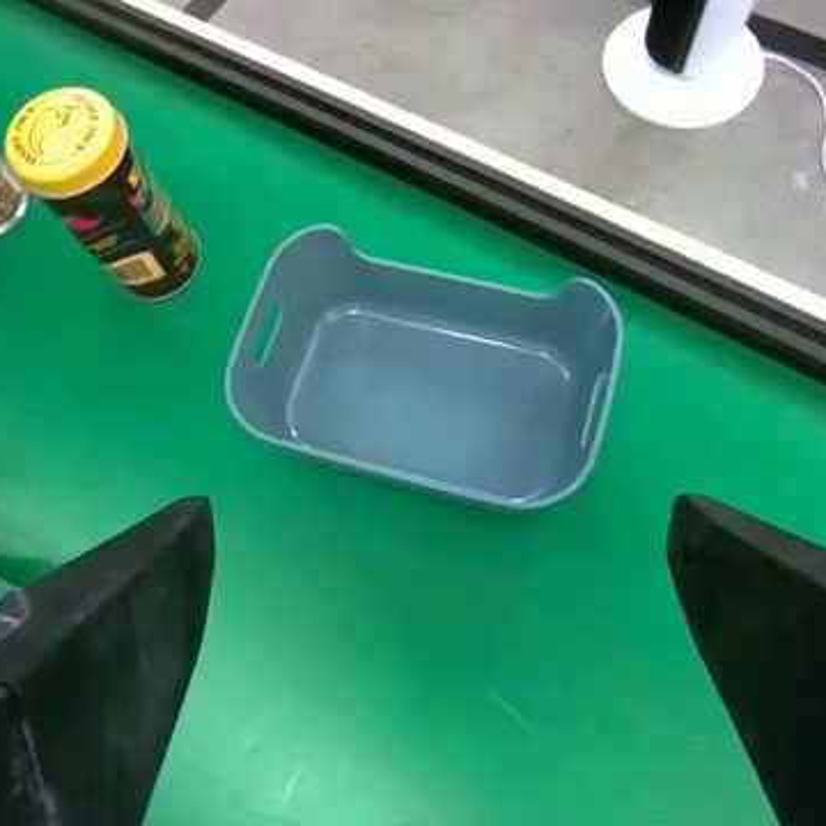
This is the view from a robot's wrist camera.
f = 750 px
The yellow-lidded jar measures 43 millimeters across.
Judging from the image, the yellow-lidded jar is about 109 millimeters long.
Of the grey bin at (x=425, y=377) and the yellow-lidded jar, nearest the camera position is the yellow-lidded jar.
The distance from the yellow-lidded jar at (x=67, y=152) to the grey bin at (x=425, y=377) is 186 millimeters.
